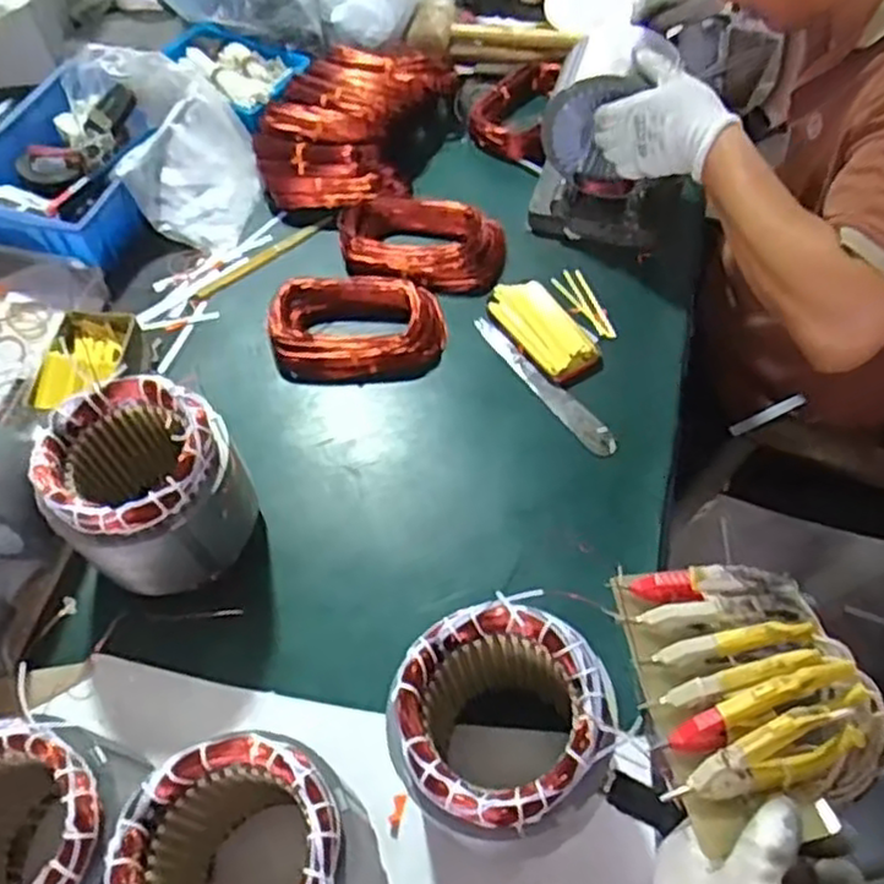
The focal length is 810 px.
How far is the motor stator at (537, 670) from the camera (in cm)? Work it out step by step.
Endpoints: (501, 597), (501, 840)
Physical span ≈ 17.9 cm
Span in pixels = 840 - 597 = 243 px
Distance from the camera = focal length * physical span / span in pixels = 810 * 17.9 / 243 = 59.7 cm
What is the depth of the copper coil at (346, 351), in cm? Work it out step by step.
Endpoints: (267, 332), (447, 332)
Physical span ≈ 20.3 cm
Span in pixels = 447 - 267 = 180 px
Distance from the camera = focal length * physical span / span in pixels = 810 * 20.3 / 180 = 91.3 cm
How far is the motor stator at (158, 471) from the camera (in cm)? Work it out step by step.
Endpoints: (30, 484), (253, 484)
Physical span ≈ 19.8 cm
Span in pixels = 253 - 30 = 223 px
Distance from the camera = focal length * physical span / span in pixels = 810 * 19.8 / 223 = 71.9 cm
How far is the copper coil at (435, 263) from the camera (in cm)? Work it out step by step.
Endpoints: (339, 238), (506, 251)
Physical span ≈ 20.6 cm
Span in pixels = sqrt((506 - 339)^2 + (251 - 238)^2) = 168 px
Distance from the camera = focal length * physical span / span in pixels = 810 * 20.6 / 168 = 99.3 cm
